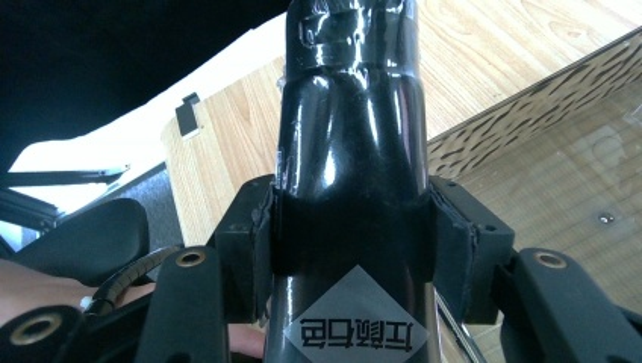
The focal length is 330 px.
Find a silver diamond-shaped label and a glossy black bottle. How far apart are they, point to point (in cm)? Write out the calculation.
Silver diamond-shaped label: pixel (355, 328), depth ≈ 7.8 cm
Glossy black bottle: pixel (350, 215), depth ≈ 8.0 cm
Gap in the image plane ≈ 2.7 cm
Depth gap = 8.0 - 7.8 = 0.2 cm
Distance = √(gap in the image plane² + depth gap²) = √(2.7² + 0.2²) = 2.7 cm
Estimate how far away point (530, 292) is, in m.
0.061
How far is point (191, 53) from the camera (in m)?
1.144
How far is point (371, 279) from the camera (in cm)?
7.9
